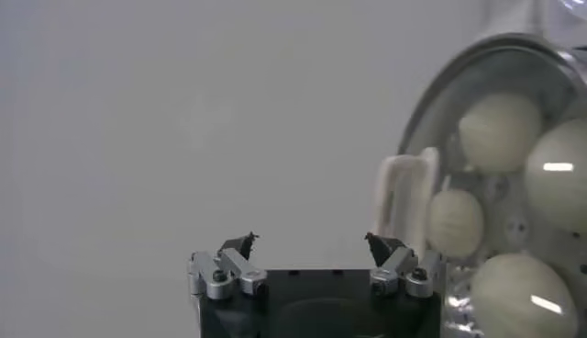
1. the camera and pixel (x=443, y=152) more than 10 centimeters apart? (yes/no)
yes
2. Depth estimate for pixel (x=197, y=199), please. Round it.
58 centimeters
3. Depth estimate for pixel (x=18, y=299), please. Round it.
54 centimeters
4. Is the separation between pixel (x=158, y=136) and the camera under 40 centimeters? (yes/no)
no
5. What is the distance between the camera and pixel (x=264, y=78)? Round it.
61 centimeters
